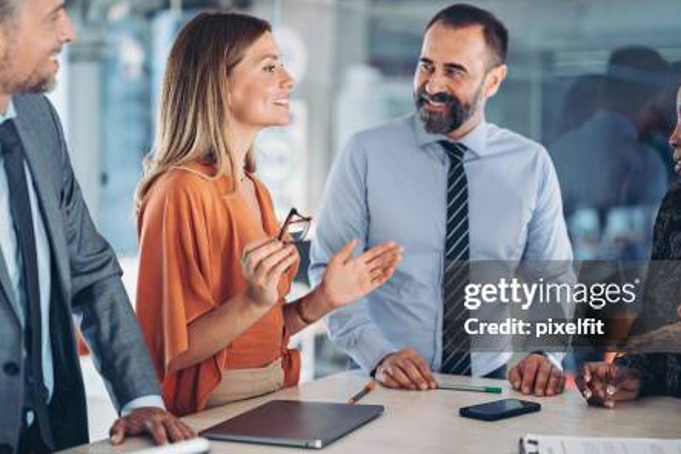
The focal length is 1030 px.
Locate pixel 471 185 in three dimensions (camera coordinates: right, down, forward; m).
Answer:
(0.39, -0.12, 3.04)

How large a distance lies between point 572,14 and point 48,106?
3626 millimetres

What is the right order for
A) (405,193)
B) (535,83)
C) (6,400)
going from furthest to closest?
1. (535,83)
2. (405,193)
3. (6,400)

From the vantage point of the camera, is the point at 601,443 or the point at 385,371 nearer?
the point at 601,443

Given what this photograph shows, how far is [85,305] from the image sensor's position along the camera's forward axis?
2127 millimetres

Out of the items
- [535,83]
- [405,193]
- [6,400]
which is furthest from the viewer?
[535,83]

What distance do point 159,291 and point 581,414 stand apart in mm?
986

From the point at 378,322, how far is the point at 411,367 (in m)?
0.54

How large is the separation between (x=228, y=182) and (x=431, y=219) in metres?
0.77

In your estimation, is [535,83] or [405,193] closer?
[405,193]

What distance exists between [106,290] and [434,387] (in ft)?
2.75

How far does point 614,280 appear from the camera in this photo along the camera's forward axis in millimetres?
3678

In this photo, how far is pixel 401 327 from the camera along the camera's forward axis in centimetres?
302

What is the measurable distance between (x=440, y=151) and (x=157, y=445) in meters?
1.48

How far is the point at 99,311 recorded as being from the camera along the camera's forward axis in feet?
6.89

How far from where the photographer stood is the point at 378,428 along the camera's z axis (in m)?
2.09

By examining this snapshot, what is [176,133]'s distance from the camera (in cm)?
253

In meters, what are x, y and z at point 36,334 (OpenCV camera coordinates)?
(-0.56, 0.20, 1.90)

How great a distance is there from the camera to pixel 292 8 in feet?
19.6

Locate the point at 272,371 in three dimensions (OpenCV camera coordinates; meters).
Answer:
(-0.16, 0.35, 2.47)

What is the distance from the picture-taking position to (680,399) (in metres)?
2.39

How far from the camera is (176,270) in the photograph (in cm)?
233

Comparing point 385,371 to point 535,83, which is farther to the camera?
point 535,83
